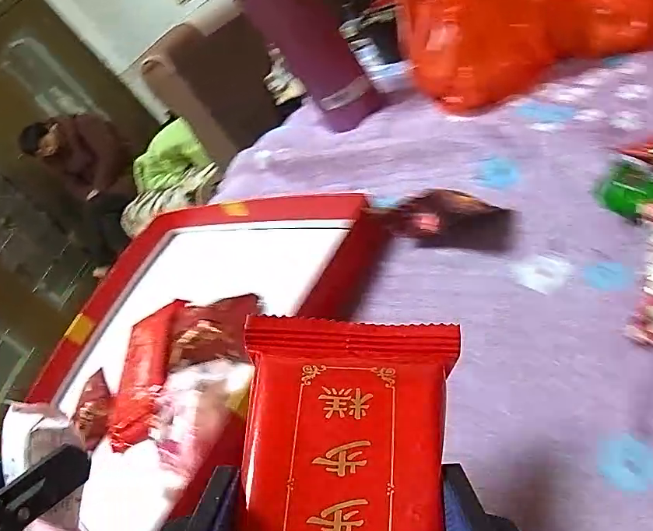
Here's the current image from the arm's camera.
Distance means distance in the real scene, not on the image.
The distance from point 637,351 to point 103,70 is 357.7cm.
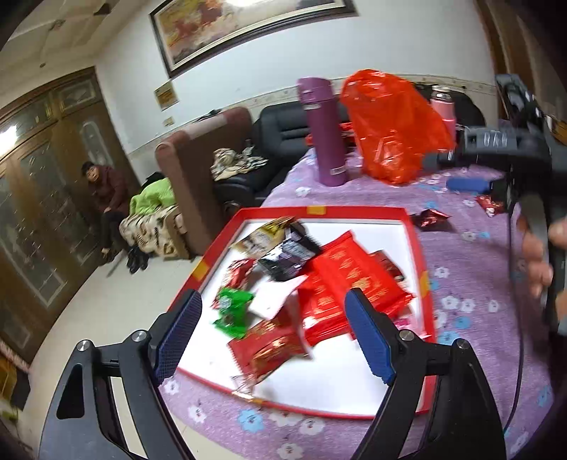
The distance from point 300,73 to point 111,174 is 200.2cm.
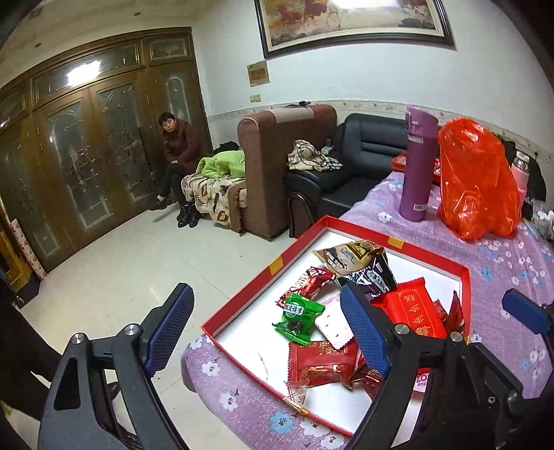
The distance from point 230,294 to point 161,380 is 66.0cm.
